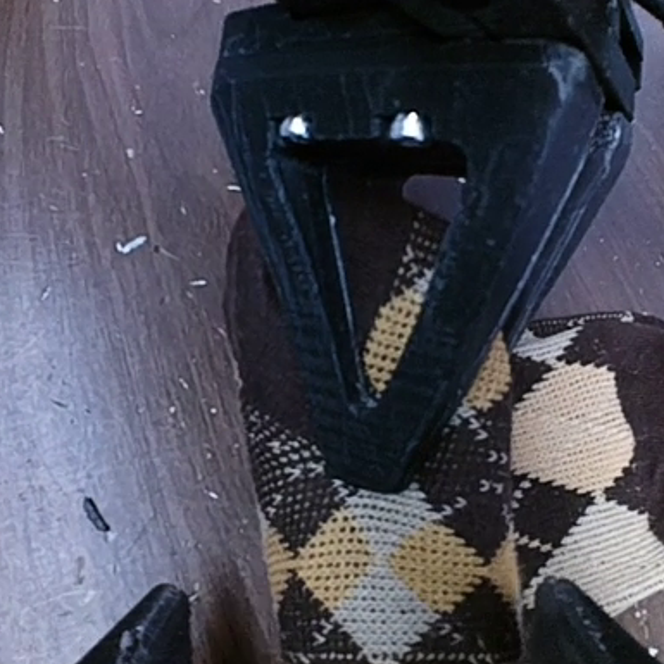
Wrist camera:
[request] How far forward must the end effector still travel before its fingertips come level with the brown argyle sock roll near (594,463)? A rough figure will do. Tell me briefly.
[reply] 4 centimeters or so.
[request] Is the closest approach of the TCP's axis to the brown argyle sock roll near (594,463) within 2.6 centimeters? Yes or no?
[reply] No
